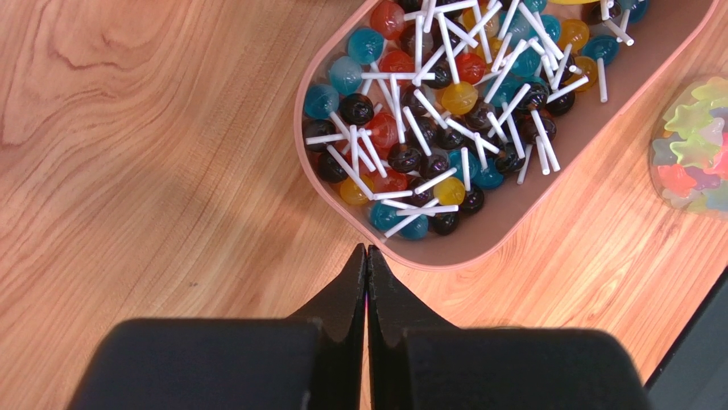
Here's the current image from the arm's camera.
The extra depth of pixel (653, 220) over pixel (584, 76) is 56 mm.
